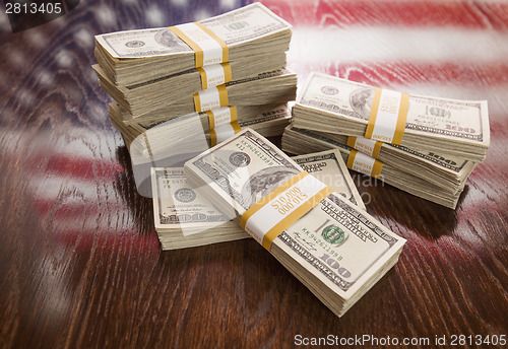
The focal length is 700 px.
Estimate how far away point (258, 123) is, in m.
0.57
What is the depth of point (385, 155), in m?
0.52
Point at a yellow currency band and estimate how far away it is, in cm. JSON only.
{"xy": [291, 215], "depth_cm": 46.5}
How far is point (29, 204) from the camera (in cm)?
51.0
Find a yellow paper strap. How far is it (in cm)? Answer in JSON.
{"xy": [282, 207], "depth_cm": 47.0}
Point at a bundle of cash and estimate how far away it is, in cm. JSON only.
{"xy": [297, 218], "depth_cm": 46.5}
